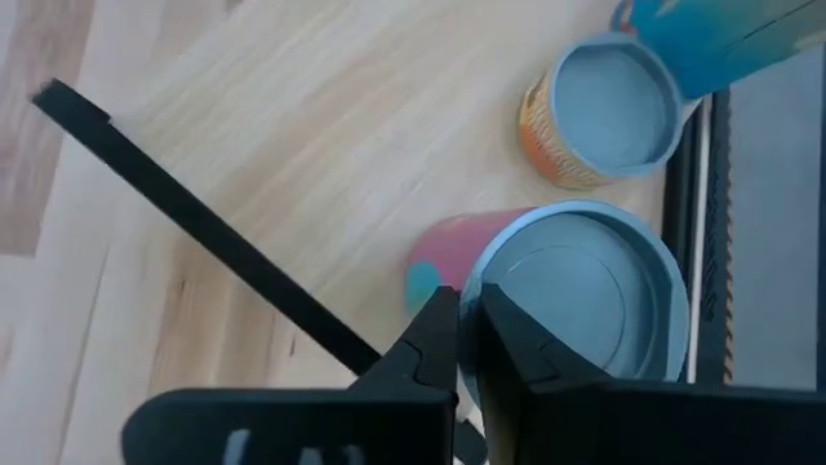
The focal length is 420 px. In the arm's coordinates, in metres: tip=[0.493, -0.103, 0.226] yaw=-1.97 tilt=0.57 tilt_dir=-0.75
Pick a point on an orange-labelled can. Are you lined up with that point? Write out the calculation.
Orange-labelled can: pixel (596, 110)
Where the gripper would land: (410, 308)
Gap right in the image ≈ 0.078 m
Gap up in the image ≈ 0.085 m
Image right, in the arm's axes = (cos(yaw), sin(yaw)) = (cos(-1.97), sin(-1.97)) = (-0.389, -0.921)
Image up, in the arm's axes = (-sin(yaw), cos(yaw)) = (0.921, -0.389)
Move = gap right × image right + gap up × image up = 0.078 × (-0.389, -0.921) + 0.085 × (0.921, -0.389) = (0.048, -0.105) m
Goal = tip + move = (0.493, -0.103) + (0.048, -0.105) = (0.541, -0.208) m
Length of the move = √(0.048² + (-0.105)²) = 0.115 m
Lined up (within 0.02 m)? 0.115 ≥ 0.02, so no
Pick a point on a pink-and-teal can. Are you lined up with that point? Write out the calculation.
Pink-and-teal can: pixel (567, 304)
Where the gripper would land: (410, 308)
Gap right in the image ≈ 0.033 m
Gap up in the image ≈ 0.001 m
Image right, in the arm's axes = (cos(yaw), sin(yaw)) = (cos(-1.97), sin(-1.97)) = (-0.389, -0.921)
Image up, in the arm's axes = (-sin(yaw), cos(yaw)) = (0.921, -0.389)
Move = gap right × image right + gap up × image up = 0.033 × (-0.389, -0.921) + 0.001 × (0.921, -0.389) = (-0.012, -0.031) m
Goal = tip + move = (0.493, -0.103) + (-0.012, -0.031) = (0.481, -0.134) m
Length of the move = √((-0.012)² + (-0.031)²) = 0.033 m
Lined up (within 0.02 m)? 0.033 ≥ 0.02, so no
